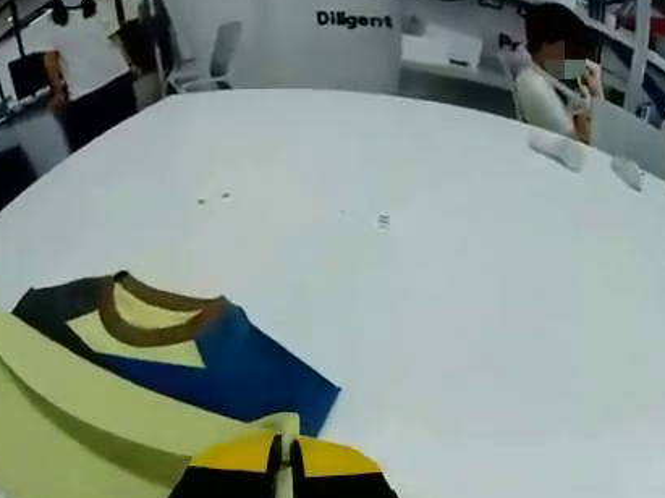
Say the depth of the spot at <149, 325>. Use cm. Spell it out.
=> Twenty-six centimetres.
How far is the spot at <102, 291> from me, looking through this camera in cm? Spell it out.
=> Twenty-eight centimetres.
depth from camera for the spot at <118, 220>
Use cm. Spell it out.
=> Thirty-nine centimetres.
